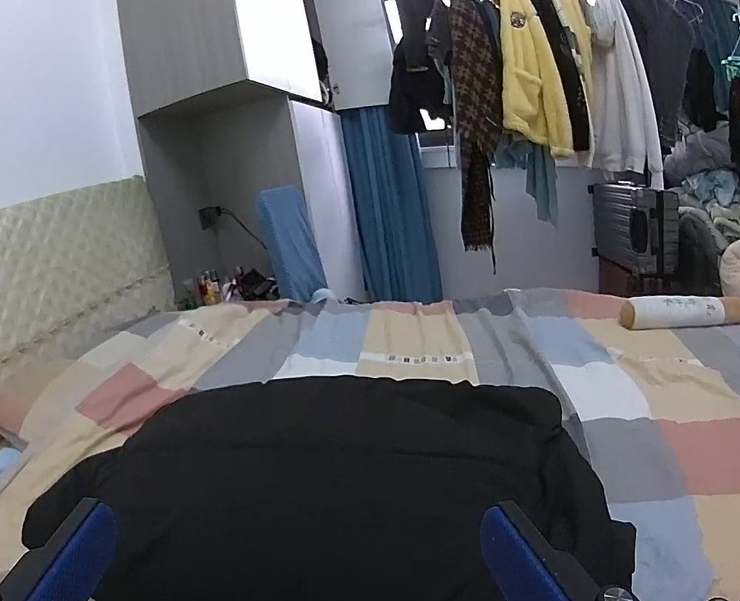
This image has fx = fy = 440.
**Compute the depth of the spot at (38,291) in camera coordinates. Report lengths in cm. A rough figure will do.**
Close to 86 centimetres.

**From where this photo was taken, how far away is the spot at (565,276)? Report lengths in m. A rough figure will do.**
About 2.39 metres from the camera.

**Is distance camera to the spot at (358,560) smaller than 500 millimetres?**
Yes.

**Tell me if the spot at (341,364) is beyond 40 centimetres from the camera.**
Yes.

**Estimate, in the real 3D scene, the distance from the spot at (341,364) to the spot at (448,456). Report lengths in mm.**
They're about 529 millimetres apart.

